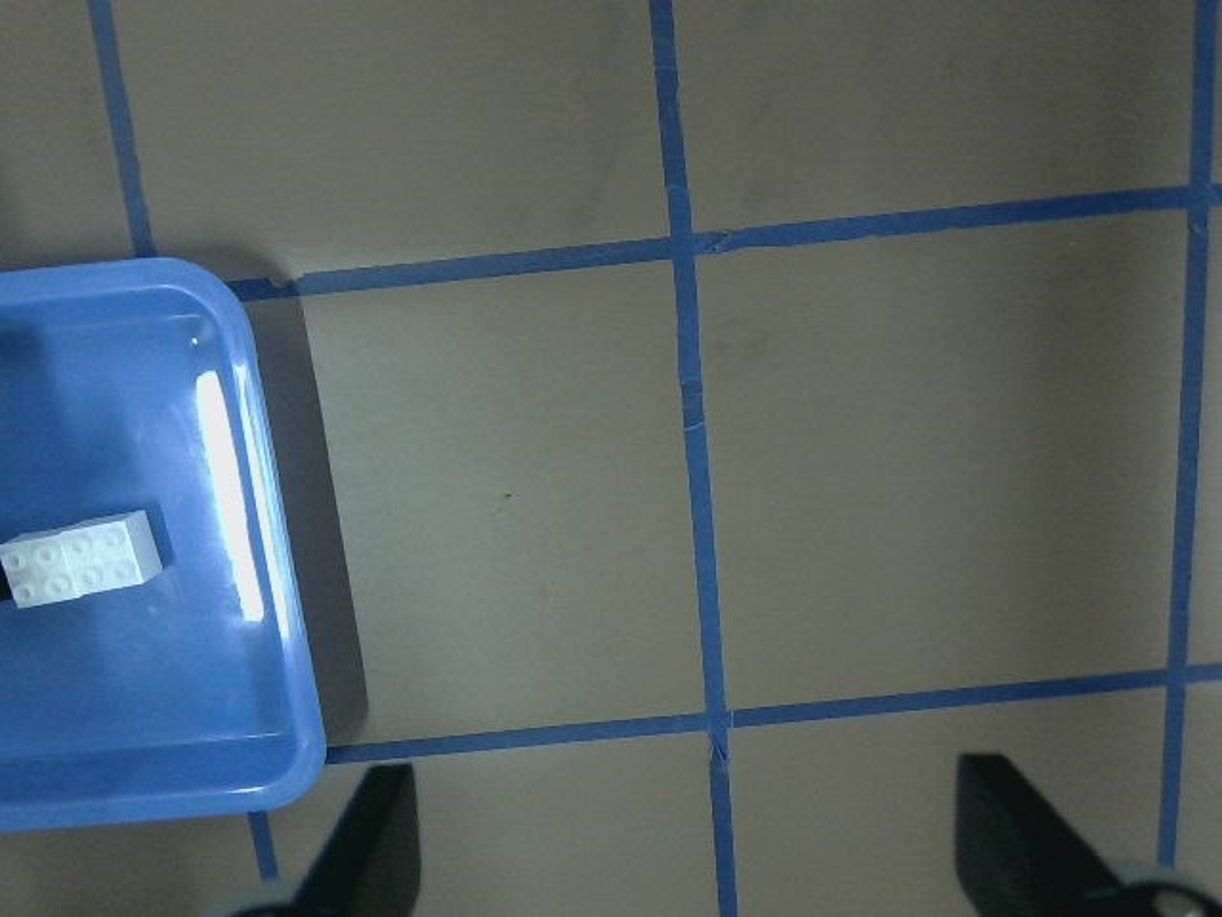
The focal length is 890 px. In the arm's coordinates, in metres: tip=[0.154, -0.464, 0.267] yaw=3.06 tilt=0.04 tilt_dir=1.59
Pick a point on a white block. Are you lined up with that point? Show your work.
White block: at (100, 554)
Spot straight below the gripper: (638, 491)
Error right in the image ≈ -0.252 m
Error up in the image ≈ -0.021 m
Image right, in the arm's axes = (cos(yaw), sin(yaw)) = (cos(3.06), sin(3.06)) = (-0.997, 0.082)
Image up, in the arm's axes = (-sin(yaw), cos(yaw)) = (-0.082, -0.997)
Move = error right × image right + error up × image up = -0.252 × (-0.997, 0.082) + (-0.021) × (-0.082, -0.997) = (0.253, 0.000) m
New position = tip + move = (0.154, -0.464) + (0.253, 0.000) = (0.407, -0.464) m
Distance to move = √(0.253² + 0.000²) = 0.253 m
Lined up (within 0.02 m)? 0.253 ≥ 0.02, so no
